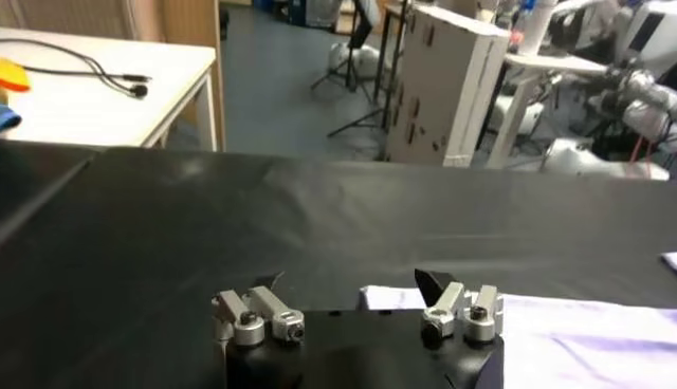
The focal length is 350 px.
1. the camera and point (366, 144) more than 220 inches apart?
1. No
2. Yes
1
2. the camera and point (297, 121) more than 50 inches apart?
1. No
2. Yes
2
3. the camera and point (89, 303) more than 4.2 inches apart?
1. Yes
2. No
1
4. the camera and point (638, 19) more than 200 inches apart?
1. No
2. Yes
1
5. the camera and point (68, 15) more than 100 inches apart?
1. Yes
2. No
2
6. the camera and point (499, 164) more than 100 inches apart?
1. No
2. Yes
1
